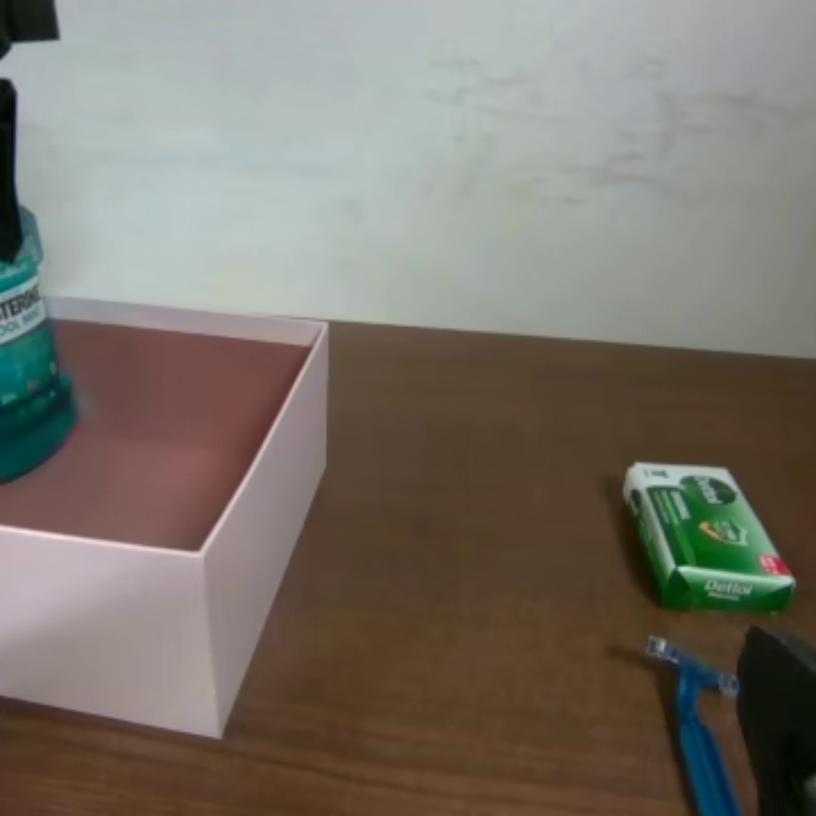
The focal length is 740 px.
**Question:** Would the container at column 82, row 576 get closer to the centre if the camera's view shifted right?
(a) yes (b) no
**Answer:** b

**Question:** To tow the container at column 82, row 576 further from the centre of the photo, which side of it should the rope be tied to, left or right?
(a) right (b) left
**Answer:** b

